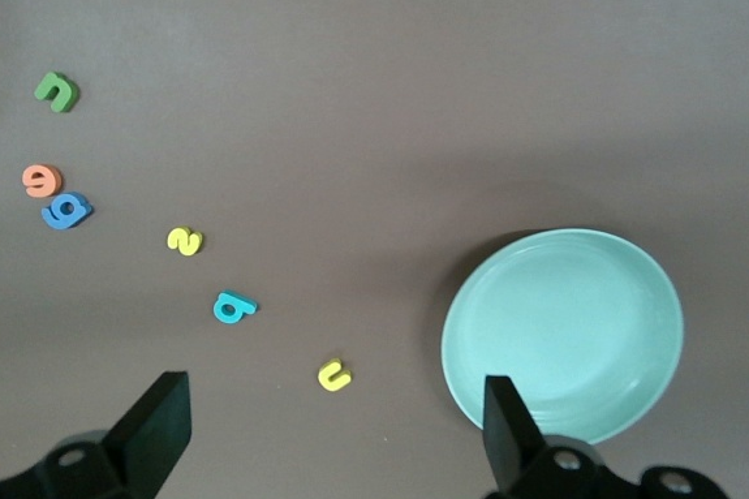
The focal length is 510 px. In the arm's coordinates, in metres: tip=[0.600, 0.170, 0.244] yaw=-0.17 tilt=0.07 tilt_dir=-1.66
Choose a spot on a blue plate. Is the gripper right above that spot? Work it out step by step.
Blue plate: at (569, 312)
Spot straight below the gripper: (355, 219)
Error right in the picture ≈ 0.179 m
Error up in the picture ≈ -0.083 m
Picture right, in the arm's axes = (cos(yaw), sin(yaw)) = (cos(-0.17), sin(-0.17)) = (0.986, -0.169)
Picture up, in the arm's axes = (-sin(yaw), cos(yaw)) = (0.169, 0.986)
Move = error right × picture right + error up × picture up = 0.179 × (0.986, -0.169) + (-0.083) × (0.169, 0.986) = (0.162, -0.112) m
New position = tip + move = (0.600, 0.170) + (0.162, -0.112) = (0.762, 0.058) m
Distance to move = √(0.162² + (-0.112)²) = 0.197 m
Lined up (within 0.02 m)? 0.197 ≥ 0.02, so no
